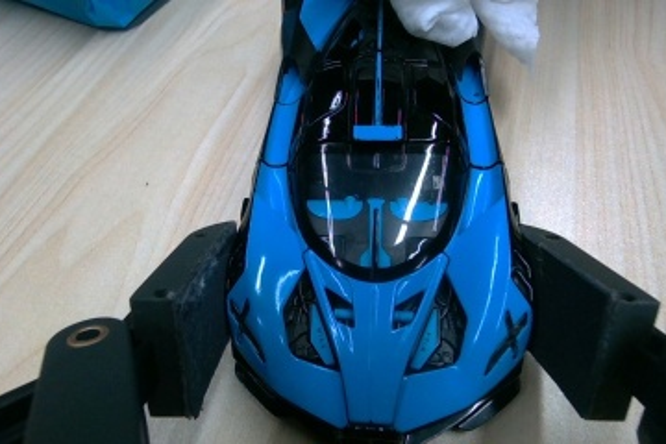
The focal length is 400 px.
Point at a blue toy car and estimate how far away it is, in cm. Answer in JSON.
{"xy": [380, 289], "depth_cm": 7.5}
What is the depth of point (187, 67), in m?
0.166
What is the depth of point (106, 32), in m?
0.184
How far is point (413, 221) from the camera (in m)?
0.081
